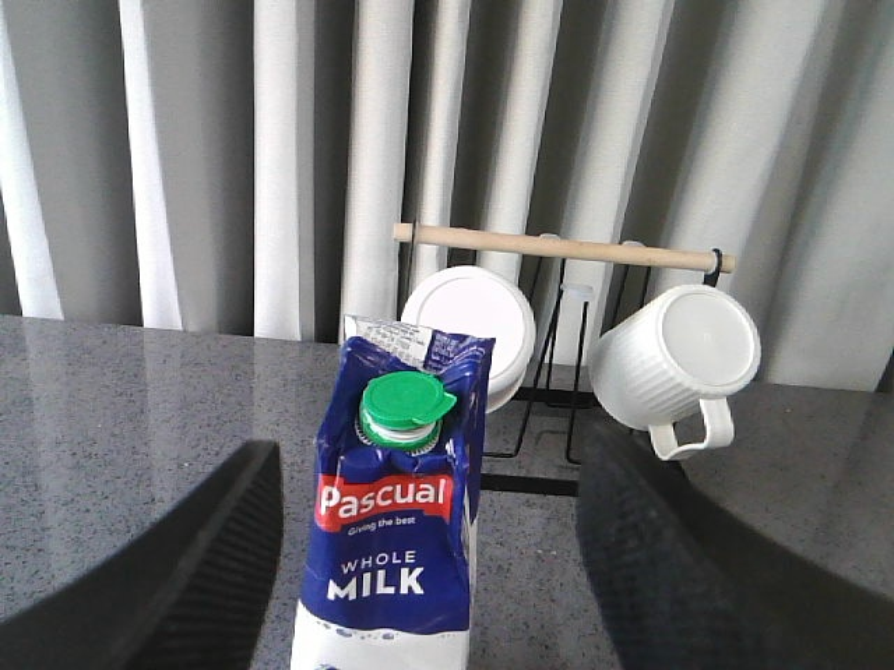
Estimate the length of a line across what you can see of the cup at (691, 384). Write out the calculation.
Physical size ~ 9.7 cm
Edges: (640, 310), (731, 441)
Size in pixels = sqrt((731 - 640)**2 + (441 - 310)**2) = 160 px
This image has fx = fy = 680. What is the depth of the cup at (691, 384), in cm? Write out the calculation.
Distance from the camera = focal length * physical size / size in pixels = 680 * 9.7 / 160 = 41.2 cm
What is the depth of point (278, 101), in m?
0.577
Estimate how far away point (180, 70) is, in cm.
57.7
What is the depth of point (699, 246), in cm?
64.7
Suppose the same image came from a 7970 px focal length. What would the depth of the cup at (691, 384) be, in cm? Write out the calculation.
Distance from the camera = focal length * physical size / size in pixels = 7970 * 9.7 / 160 = 483.2 cm
